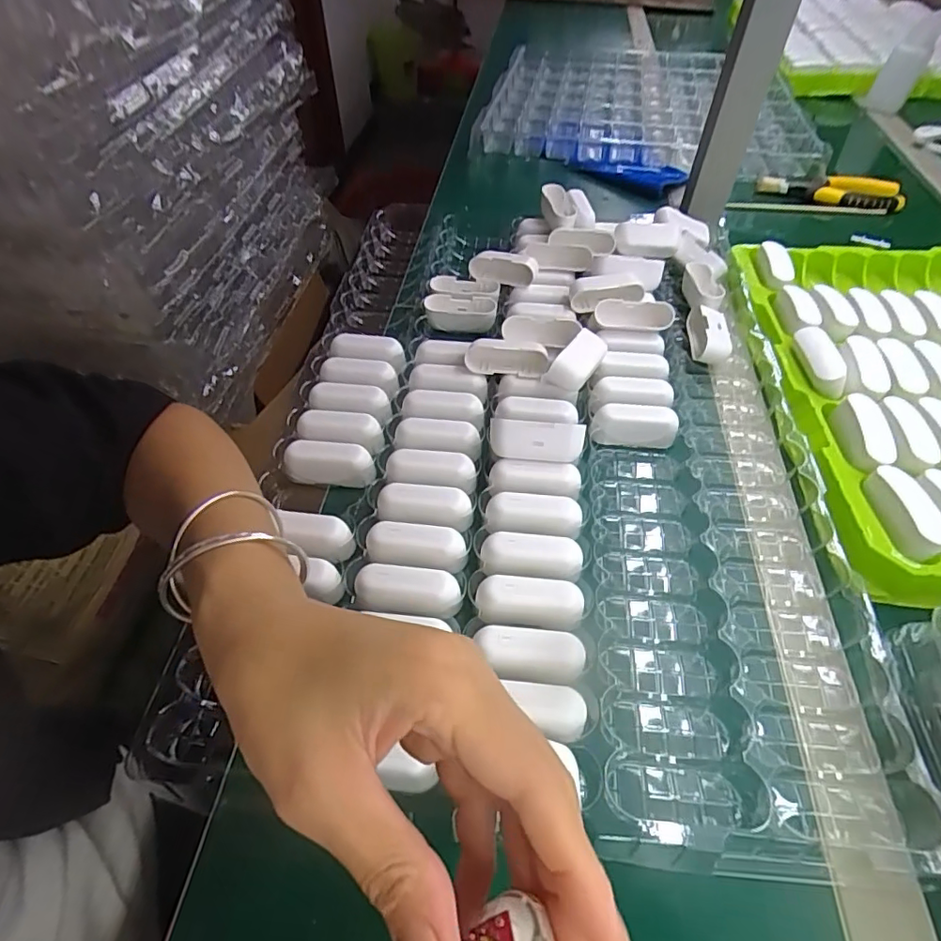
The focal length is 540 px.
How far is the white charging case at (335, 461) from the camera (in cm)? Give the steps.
Edges: (282, 460), (375, 469)
Real span: about 6.7 cm
Apparent span = sqrt((375 - 282)^2 + (469 - 460)^2) = 93 px
Depth = focal length * real span / apparent span = 540 * 6.7 / 93 = 38.9 cm
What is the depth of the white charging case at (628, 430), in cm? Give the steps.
Edges: (590, 423), (678, 430)
Real span: about 6.8 cm
Apparent span = sqrt((678 - 590)^2 + (430 - 423)^2) = 88 px
Depth = focal length * real span / apparent span = 540 * 6.8 / 88 = 41.7 cm
